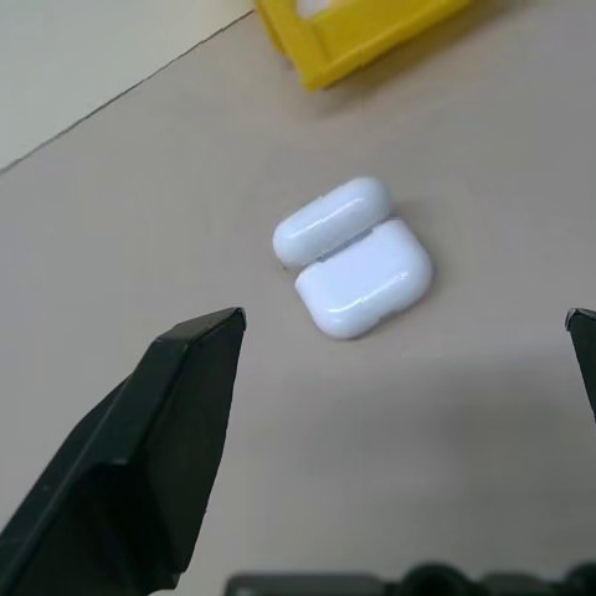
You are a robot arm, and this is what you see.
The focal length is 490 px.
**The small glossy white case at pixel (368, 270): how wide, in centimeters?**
Close to 4.6 centimeters.

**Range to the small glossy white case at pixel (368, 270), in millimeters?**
It's about 173 millimeters away.

